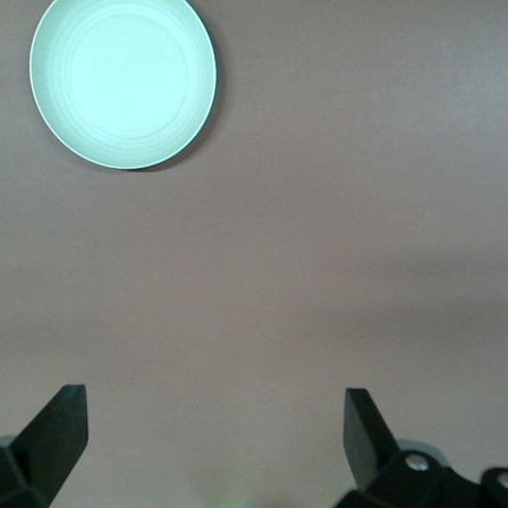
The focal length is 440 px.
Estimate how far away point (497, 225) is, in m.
0.577
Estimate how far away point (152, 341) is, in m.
0.617
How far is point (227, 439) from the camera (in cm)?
64.2
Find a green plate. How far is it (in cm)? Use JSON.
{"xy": [124, 60], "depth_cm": 54.5}
